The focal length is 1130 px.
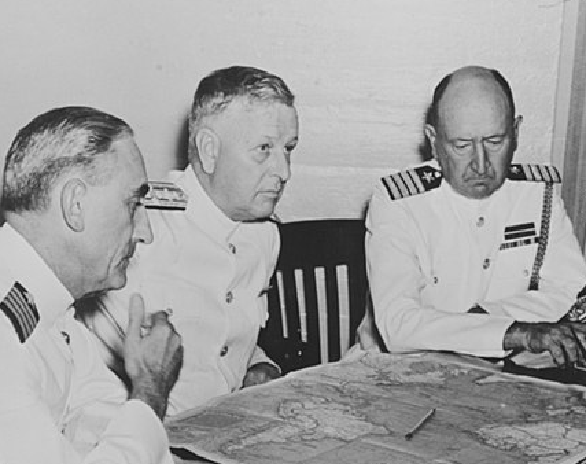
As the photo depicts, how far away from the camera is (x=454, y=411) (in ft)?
6.68

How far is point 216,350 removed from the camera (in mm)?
2089

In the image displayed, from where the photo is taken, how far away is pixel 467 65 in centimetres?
212

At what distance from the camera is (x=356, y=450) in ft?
6.42

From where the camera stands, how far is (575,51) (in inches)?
85.2

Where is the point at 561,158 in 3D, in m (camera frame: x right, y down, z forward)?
(0.52, -0.14, 2.18)

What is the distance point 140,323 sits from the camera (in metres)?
2.05

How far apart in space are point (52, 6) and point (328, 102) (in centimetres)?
53

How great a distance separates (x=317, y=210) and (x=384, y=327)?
26 cm

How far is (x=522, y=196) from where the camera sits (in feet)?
7.19

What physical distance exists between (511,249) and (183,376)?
0.69 m

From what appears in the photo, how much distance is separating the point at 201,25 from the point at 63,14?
0.82 ft

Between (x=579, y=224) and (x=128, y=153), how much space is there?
871 mm

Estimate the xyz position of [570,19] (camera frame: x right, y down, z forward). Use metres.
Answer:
(0.52, -0.40, 2.15)

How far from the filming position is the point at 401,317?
217 centimetres

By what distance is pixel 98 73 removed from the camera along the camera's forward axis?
2.06 m

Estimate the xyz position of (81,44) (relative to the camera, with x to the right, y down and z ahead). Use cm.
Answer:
(-39, -34, 208)

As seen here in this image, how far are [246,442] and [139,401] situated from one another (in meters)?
0.20
